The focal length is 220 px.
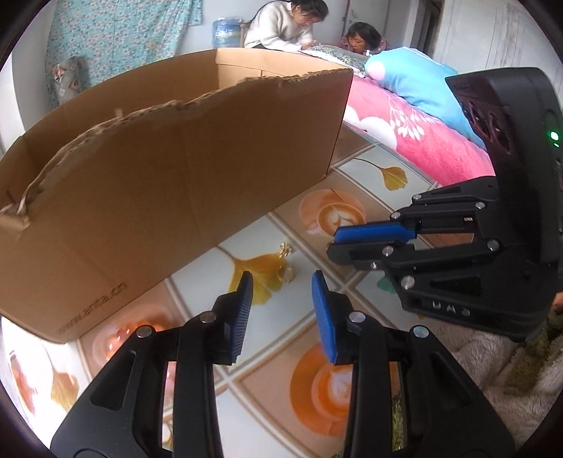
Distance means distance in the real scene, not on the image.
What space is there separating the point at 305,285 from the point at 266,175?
0.08 meters

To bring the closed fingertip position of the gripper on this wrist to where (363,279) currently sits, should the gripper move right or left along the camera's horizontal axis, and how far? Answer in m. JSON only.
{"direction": "right", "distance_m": 0.058}

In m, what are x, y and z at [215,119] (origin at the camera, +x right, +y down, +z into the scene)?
(-0.030, -0.047, 0.086)

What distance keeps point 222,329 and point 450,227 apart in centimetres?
14.5

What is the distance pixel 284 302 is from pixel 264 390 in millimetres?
58

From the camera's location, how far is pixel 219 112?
85 mm

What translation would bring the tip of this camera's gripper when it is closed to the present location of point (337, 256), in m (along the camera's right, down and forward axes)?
(0.038, -0.012, 0.015)

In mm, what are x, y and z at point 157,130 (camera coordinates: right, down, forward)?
(-49, -37, 69)

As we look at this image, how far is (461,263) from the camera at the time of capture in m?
0.08

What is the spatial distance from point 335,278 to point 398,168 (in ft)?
0.59

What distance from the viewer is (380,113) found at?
380mm

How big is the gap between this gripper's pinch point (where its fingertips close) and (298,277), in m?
0.02

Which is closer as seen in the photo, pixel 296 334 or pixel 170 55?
pixel 296 334

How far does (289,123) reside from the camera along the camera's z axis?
124 millimetres

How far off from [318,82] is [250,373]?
0.587 ft

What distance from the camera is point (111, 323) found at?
0.10m

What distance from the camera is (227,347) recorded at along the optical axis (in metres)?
0.06

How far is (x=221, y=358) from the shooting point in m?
0.06

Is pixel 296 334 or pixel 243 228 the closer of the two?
pixel 296 334

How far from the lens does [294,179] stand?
0.17 meters

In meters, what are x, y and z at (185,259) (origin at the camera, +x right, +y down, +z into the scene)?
(-0.067, 0.025, 0.136)

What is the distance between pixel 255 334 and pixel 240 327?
0.04 meters

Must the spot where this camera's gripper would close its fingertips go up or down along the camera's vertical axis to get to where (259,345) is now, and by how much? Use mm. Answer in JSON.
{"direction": "down", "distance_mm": 36}

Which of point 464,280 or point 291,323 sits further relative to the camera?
point 291,323

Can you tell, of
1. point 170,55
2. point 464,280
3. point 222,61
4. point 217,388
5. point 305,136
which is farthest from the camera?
point 170,55

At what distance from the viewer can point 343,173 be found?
0.731 ft

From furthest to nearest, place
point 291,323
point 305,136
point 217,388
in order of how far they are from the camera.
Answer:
1. point 305,136
2. point 291,323
3. point 217,388
